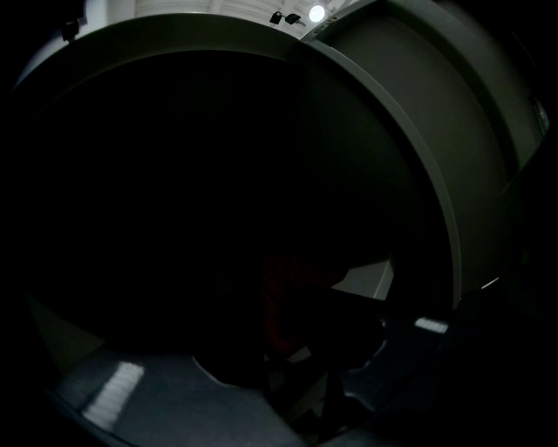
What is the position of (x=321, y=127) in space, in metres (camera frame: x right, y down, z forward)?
(0.035, -0.082, 0.097)

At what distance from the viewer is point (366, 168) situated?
93mm

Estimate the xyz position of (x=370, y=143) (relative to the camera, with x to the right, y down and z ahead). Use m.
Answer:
(0.068, -0.060, 0.080)

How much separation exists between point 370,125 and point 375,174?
3.8 cm

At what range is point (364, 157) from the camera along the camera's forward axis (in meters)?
0.089

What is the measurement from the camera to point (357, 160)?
9.4 cm

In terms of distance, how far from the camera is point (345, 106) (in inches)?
2.97

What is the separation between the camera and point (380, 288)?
0.085 m

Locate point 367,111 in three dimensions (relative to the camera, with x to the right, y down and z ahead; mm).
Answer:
(63, -80, 68)

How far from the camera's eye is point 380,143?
0.246 feet

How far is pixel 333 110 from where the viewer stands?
8.2 centimetres

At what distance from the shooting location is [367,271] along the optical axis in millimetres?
107

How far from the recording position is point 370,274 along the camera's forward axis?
102 millimetres
